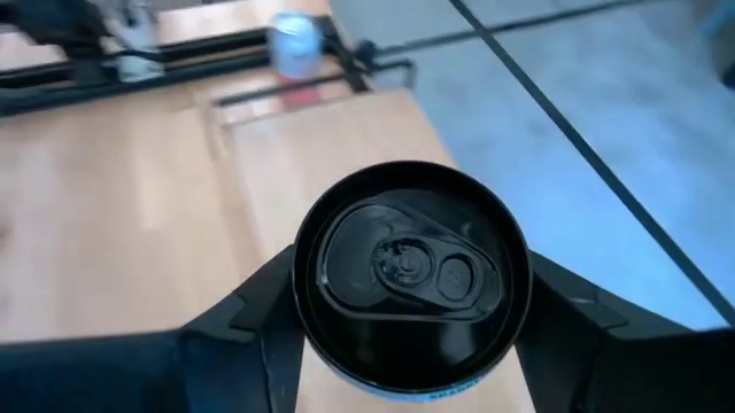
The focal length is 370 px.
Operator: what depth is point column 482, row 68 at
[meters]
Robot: That's 1.764 m.
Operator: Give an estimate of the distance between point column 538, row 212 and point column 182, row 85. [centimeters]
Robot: Just about 124.4 cm.
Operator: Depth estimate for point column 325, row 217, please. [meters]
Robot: Roughly 0.093 m.
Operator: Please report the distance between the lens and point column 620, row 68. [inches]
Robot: It's roughly 72.4 in from the lens.
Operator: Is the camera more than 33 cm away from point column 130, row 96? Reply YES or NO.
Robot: YES
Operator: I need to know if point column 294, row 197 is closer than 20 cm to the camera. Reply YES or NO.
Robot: NO
